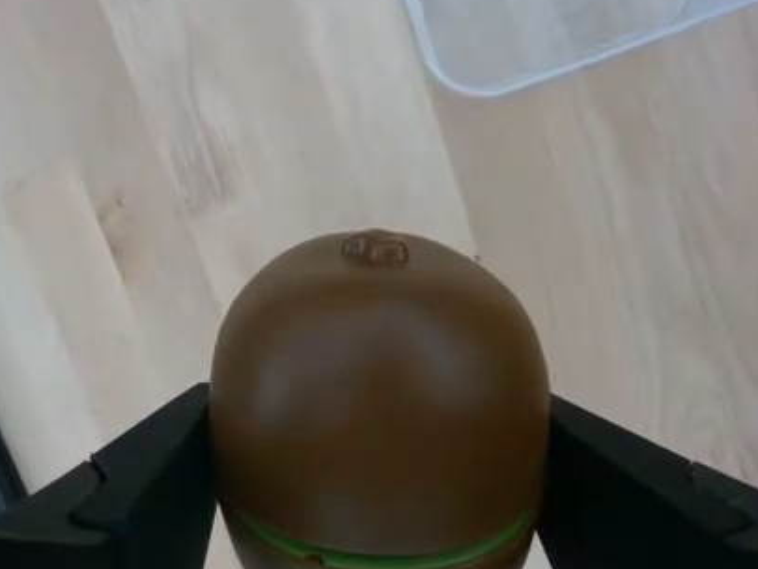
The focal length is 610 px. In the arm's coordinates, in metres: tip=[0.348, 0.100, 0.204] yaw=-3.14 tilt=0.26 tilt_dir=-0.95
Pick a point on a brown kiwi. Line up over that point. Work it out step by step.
Brown kiwi: at (378, 430)
Spot straight below the gripper: (380, 419)
Offset right in the picture ≈ 0.001 m
Offset up in the picture ≈ 0.009 m
Picture right, in the arm's axes = (cos(yaw), sin(yaw)) = (cos(-3.14), sin(-3.14)) = (-1.000, -0.002)
Picture up, in the arm's axes = (-sin(yaw), cos(yaw)) = (0.002, -1.000)
Move = offset right * picture right + offset up * picture up = 0.001 * (-1.000, -0.002) + 0.009 * (0.002, -1.000) = (-0.001, -0.009) m
New position = tip + move = (0.348, 0.100) + (-0.001, -0.009) = (0.347, 0.091) m
Length of the move = sqrt((-0.001)^2 + (-0.009)^2) = 0.009 m
Lined up before moving (within 0.02 m)? 0.009 < 0.02, so yes
